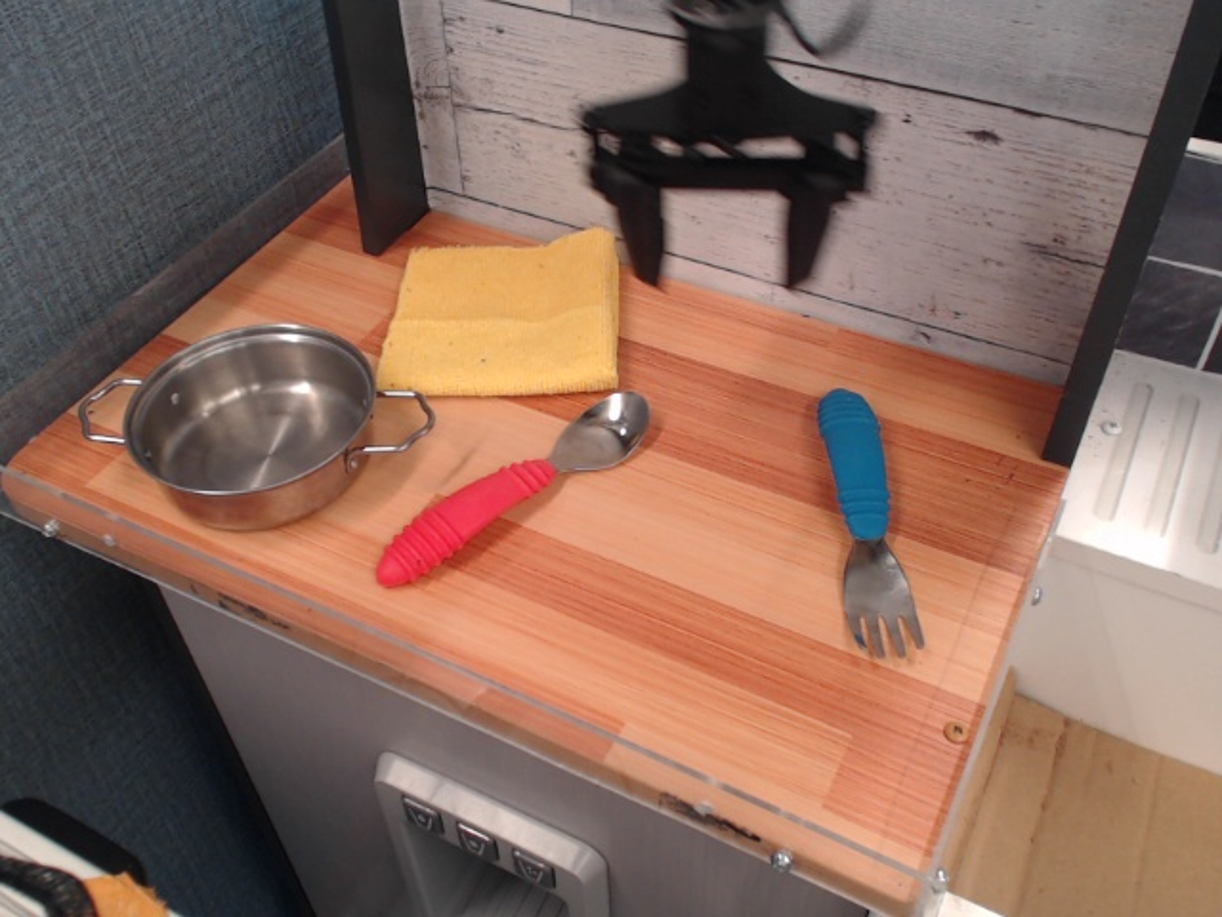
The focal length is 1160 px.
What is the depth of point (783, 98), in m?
0.405
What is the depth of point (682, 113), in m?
0.391
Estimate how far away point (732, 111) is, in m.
0.387
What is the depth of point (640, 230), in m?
0.425
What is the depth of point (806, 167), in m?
0.405
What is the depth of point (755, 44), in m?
0.367
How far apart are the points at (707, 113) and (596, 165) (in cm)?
4.8
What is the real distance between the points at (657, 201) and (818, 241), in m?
0.062
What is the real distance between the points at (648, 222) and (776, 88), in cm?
6.4
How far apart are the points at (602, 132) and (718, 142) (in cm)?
4.3
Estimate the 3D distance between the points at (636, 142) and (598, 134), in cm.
1.4
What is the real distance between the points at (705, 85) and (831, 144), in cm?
5.3
